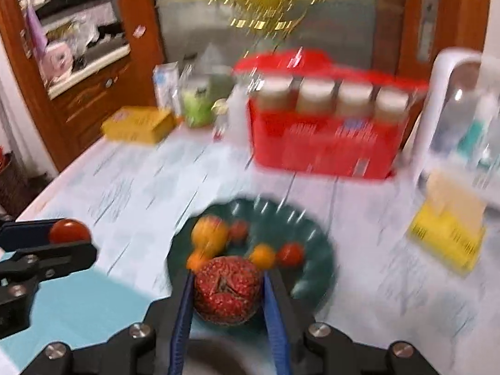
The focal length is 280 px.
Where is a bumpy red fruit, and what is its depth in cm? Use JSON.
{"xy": [226, 289], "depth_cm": 10.9}
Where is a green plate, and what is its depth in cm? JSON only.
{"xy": [320, 254], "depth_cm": 39.3}
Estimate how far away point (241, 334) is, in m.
0.319
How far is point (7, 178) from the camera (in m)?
1.134
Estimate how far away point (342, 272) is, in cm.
38.7
